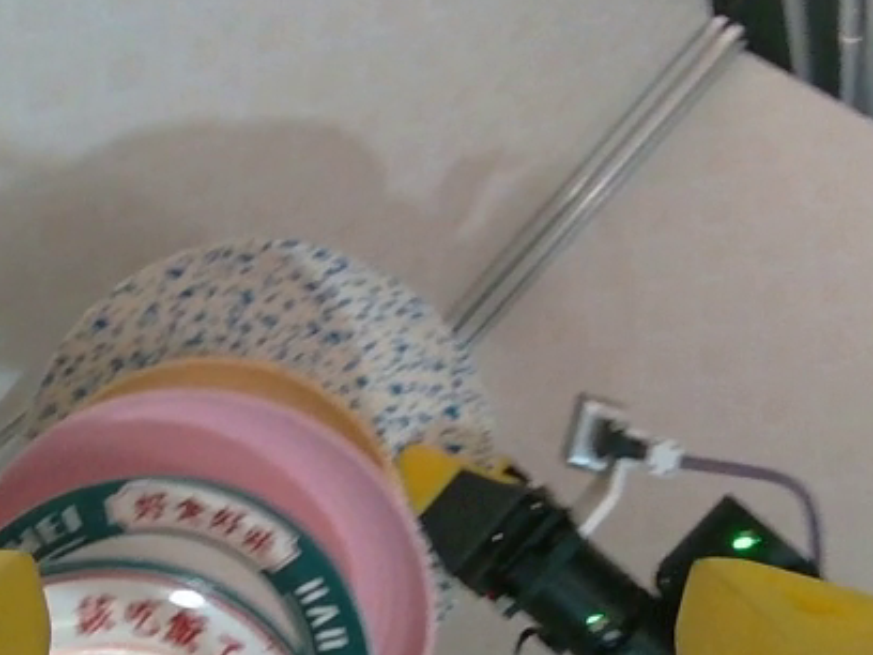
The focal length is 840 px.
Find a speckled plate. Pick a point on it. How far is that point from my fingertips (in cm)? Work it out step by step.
Where the fingertips would meet: pixel (362, 600), depth: about 9.5 cm
Speckled plate: pixel (298, 305), depth: about 44.5 cm
Ahead = object depth - fingertip depth = 44.5 - 9.5 = 35.0 cm
Right of the fingertips: about -3.1 cm
Down from the fingertips: about -4.8 cm
Straight-line distance = sqrt(ahead^2 + right^2 + down^2) = sqrt(35.0^2 + (-3.1)^2 + (-4.8)^2) = 35.5 cm
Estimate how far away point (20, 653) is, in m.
0.089
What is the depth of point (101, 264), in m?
0.562
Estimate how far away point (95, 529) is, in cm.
32.5
